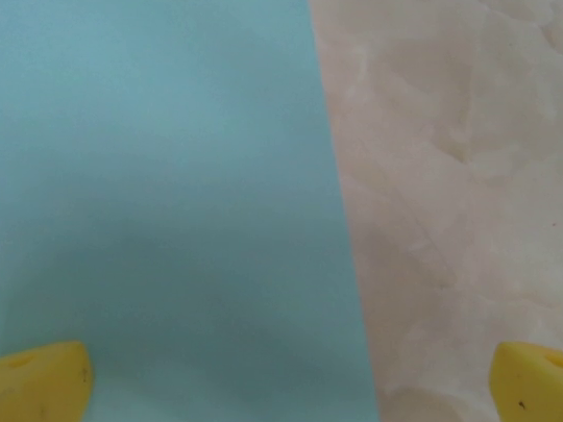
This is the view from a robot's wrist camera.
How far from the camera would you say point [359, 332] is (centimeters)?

Depth: 11 cm.

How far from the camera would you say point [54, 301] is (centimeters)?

Depth: 9 cm.

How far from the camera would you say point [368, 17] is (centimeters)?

Depth: 10 cm.

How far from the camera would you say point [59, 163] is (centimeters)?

Depth: 9 cm.

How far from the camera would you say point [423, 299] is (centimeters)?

Depth: 11 cm.

